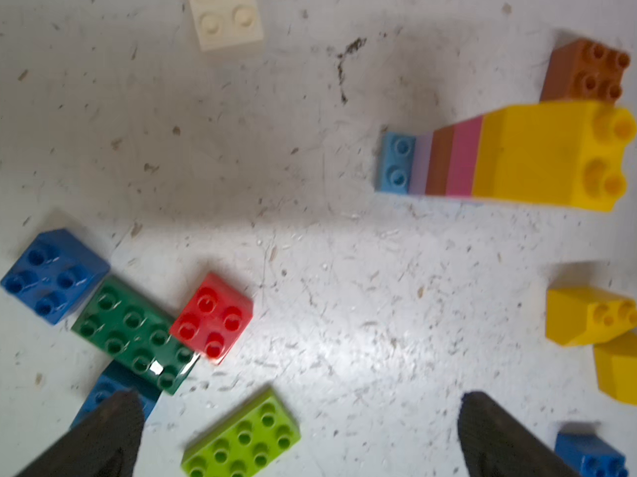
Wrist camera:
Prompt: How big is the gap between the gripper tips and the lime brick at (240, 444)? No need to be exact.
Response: approximately 11 centimeters

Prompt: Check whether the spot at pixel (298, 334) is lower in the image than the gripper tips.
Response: no

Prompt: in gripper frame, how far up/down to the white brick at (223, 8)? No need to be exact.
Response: up: 10 centimeters

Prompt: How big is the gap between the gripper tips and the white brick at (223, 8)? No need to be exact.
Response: approximately 16 centimeters

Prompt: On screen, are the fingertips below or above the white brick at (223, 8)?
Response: below

